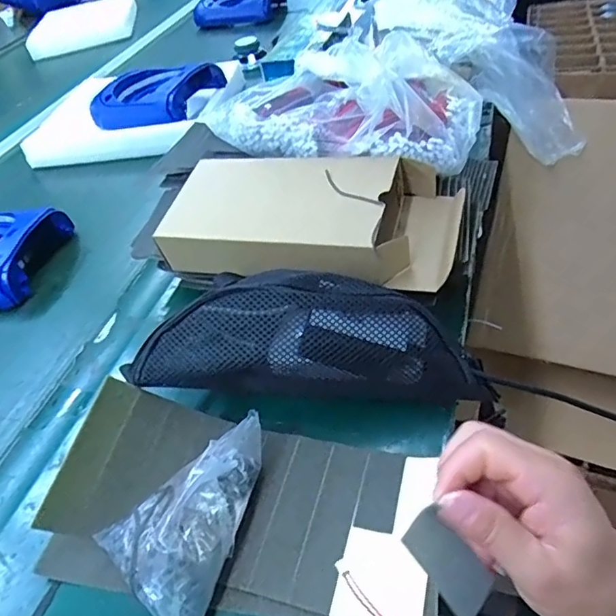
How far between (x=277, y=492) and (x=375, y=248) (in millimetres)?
217

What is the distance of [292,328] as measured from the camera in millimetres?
430

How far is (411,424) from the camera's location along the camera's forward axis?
0.433 m

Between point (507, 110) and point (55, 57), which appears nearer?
point (507, 110)

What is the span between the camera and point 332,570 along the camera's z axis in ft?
1.174

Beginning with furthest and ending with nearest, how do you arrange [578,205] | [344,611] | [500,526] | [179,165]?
[578,205]
[179,165]
[344,611]
[500,526]

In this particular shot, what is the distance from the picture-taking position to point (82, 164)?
887mm

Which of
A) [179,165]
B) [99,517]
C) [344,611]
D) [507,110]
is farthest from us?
[507,110]

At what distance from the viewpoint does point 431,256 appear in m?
0.483

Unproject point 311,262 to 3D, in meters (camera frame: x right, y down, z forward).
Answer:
(0.003, -0.042, 0.489)

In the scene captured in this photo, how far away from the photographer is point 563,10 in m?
1.062

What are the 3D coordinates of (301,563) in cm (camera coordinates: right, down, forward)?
(-0.5, 17.9, 36.5)

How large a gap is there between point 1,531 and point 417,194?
0.490 meters

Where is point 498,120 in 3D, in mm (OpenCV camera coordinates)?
(269, -265, 736)

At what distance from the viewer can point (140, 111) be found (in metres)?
0.891

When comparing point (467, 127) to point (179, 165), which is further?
point (179, 165)

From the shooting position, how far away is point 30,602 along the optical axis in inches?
15.27

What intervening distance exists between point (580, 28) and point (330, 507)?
3.636 feet

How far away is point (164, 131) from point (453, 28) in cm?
46.4

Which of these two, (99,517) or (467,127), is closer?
(99,517)

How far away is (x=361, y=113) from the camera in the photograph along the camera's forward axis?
0.521 meters

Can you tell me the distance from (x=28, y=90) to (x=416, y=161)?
1.627 metres

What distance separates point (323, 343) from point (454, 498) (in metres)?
0.192
